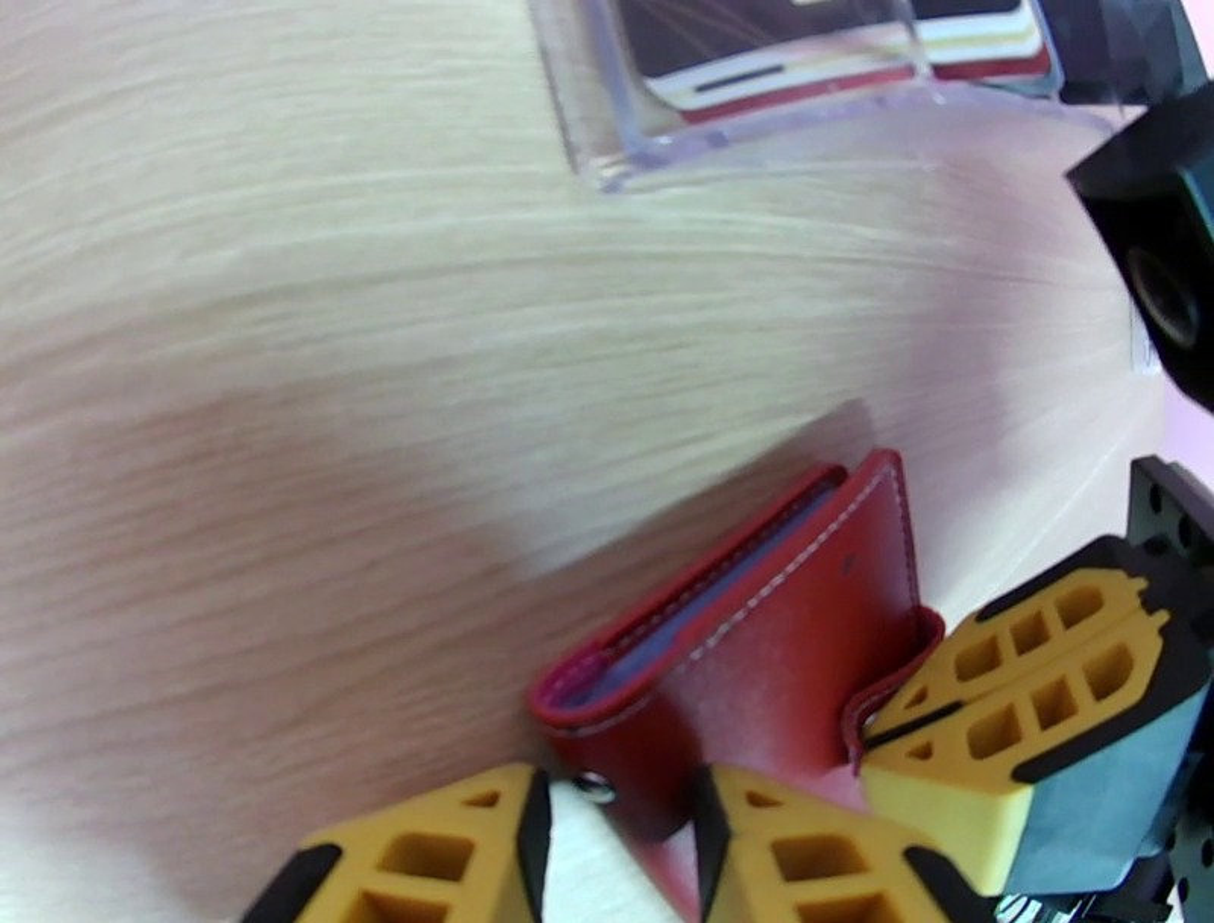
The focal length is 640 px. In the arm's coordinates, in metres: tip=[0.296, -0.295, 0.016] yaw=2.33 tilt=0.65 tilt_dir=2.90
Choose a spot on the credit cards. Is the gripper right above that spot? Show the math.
Credit cards: at (788, 67)
Spot straight below the gripper: (626, 785)
Error right in the picture ≈ 0.011 m
Error up in the picture ≈ 0.102 m
Picture right, in the arm's axes = (cos(yaw), sin(yaw)) = (cos(2.33), sin(2.33)) = (-0.688, 0.725)
Picture up, in the arm's axes = (-sin(yaw), cos(yaw)) = (-0.725, -0.688)
Move = error right × picture right + error up × picture up = 0.011 × (-0.688, 0.725) + 0.102 × (-0.725, -0.688) = (-0.082, -0.062) m
New position = tip + move = (0.296, -0.295) + (-0.082, -0.062) = (0.214, -0.357) m
Length of the move = √((-0.082)² + (-0.062)²) = 0.103 m
Lined up (within 0.02 m)? 0.103 ≥ 0.02, so no
